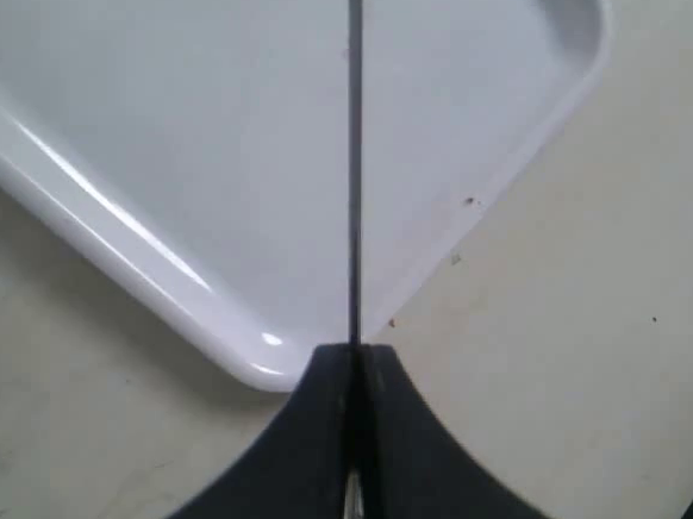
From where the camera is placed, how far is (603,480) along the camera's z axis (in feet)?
0.857

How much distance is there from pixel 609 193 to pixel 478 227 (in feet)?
0.207

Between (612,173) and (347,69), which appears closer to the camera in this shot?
(347,69)

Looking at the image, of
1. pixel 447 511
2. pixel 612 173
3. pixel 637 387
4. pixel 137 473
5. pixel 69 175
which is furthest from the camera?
pixel 637 387

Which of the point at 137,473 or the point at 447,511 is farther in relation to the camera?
the point at 137,473

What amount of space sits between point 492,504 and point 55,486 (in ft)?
0.526

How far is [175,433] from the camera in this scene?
19.3 centimetres

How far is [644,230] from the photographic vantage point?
9.86 inches

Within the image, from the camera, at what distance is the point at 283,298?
19.8 centimetres

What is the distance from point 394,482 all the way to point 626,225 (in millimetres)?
212

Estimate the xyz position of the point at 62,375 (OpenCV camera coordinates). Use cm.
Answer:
(-8.5, 3.4, 17.9)

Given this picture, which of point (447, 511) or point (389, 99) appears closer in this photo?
point (447, 511)

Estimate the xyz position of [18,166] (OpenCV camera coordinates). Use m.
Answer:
(-0.089, -0.026, 0.161)

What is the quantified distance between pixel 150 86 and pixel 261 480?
138 mm

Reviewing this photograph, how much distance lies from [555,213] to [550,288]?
0.030 m

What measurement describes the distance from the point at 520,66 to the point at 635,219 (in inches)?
3.34

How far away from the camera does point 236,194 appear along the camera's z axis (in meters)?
0.188

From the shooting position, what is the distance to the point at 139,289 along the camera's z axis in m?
0.176

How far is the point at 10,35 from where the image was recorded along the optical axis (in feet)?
0.529

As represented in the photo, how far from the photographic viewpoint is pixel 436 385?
0.739ft

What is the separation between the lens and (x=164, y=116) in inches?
6.99

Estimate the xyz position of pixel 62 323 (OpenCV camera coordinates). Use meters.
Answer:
(-0.084, 0.019, 0.177)

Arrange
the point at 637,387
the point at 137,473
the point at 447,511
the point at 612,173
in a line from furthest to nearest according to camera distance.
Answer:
the point at 637,387
the point at 612,173
the point at 137,473
the point at 447,511
